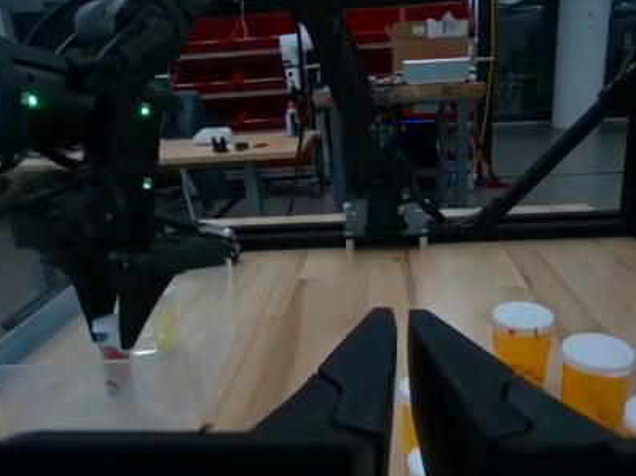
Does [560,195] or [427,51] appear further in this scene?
[560,195]

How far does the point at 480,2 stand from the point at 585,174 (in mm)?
1579

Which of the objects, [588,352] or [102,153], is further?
[102,153]

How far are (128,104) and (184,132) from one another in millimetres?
2871

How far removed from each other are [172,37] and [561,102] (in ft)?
15.691

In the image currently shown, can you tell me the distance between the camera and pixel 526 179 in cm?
73.9

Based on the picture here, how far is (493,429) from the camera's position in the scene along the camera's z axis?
0.059m

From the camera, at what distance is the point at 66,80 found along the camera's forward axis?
373 mm

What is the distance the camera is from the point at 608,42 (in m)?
4.310

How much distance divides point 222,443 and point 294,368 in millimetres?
462

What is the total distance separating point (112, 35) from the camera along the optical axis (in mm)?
389

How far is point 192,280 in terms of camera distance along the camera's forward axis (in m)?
0.704

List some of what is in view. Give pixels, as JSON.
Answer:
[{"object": "bottle", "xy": [117, 352]}]

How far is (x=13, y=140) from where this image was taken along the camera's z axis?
1.129 ft

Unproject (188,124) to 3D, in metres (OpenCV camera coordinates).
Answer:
(-0.761, -0.672, 3.160)

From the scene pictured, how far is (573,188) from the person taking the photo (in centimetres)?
323.7

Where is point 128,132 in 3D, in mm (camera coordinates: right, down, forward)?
(-139, -78, 395)

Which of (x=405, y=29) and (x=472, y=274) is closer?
(x=472, y=274)
